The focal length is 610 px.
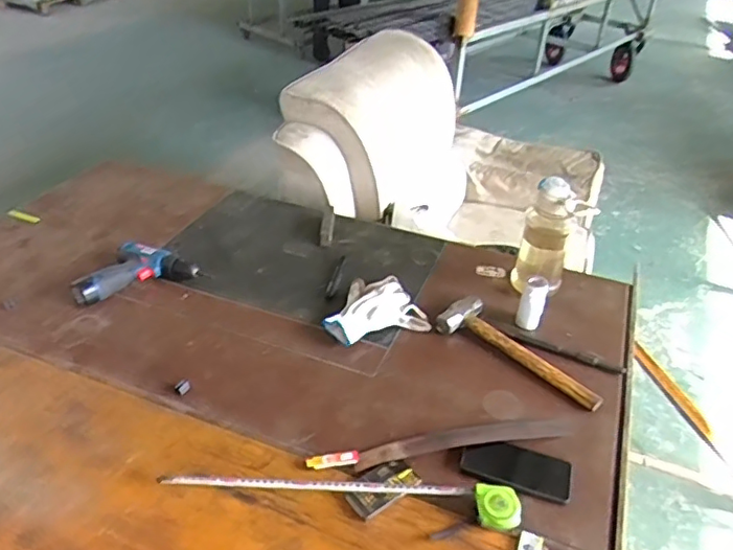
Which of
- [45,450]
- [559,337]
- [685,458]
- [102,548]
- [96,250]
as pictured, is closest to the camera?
[102,548]

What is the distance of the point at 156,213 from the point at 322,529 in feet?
2.91

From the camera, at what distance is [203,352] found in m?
1.07

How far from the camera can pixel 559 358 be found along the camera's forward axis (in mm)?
1097

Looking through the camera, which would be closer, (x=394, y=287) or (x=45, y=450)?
(x=45, y=450)

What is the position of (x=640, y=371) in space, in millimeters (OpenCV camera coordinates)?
(956, 337, 2145)

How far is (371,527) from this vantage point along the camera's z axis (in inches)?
32.26

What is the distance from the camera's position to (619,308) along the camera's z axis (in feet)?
4.13

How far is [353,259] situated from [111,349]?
50.0 cm

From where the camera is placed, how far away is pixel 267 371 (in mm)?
1046

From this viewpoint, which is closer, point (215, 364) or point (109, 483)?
point (109, 483)

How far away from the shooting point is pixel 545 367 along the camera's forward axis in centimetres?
106.6

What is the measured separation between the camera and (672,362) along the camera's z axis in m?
2.24

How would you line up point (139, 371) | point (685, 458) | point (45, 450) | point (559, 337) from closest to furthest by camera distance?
point (45, 450) → point (139, 371) → point (559, 337) → point (685, 458)

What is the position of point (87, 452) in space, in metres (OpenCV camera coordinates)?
(-0.409, 0.260, 0.901)

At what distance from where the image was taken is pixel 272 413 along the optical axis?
39.06 inches

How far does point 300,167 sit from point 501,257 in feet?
1.99

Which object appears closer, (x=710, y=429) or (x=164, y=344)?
(x=164, y=344)

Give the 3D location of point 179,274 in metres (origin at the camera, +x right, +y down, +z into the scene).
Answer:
(-0.374, -0.001, 1.228)

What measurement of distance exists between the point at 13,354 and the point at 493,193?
5.680 feet

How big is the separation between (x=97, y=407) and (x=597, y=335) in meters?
0.89

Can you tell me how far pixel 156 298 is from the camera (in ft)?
3.93

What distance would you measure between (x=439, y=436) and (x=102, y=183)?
3.680 feet
